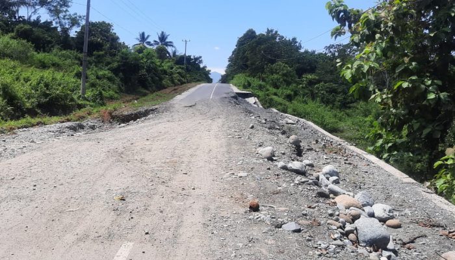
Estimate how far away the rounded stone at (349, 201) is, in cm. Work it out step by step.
Opposite edges: (336, 196), (361, 208)
Physical size ≈ 38.8 cm
Apparent size = √((361 − 336)² + (208 − 196)²) = 28 px
Focal length ≈ 380 px
Distance from the camera = focal length × physical size / apparent size = 380 × 38.8 / 28 = 526.6 cm
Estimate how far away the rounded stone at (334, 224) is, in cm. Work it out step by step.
Opposite edges: (327, 220), (342, 226)
Physical size ≈ 19.6 cm
Apparent size = √((342 − 327)² + (226 − 220)²) = 16 px
Distance from the camera = focal length × physical size / apparent size = 380 × 19.6 / 16 = 465.5 cm
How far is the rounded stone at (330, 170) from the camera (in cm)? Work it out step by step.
Opposite edges: (321, 172), (338, 172)
Physical size ≈ 33.4 cm
Apparent size = 338 − 321 = 17 px
Distance from the camera = focal length × physical size / apparent size = 380 × 33.4 / 17 = 746.6 cm
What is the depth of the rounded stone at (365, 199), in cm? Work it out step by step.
Opposite edges: (358, 192), (372, 205)
Physical size ≈ 29.9 cm
Apparent size = √((372 − 358)² + (205 − 192)²) = 19 px
Distance from the camera = focal length × physical size / apparent size = 380 × 29.9 / 19 = 598.0 cm
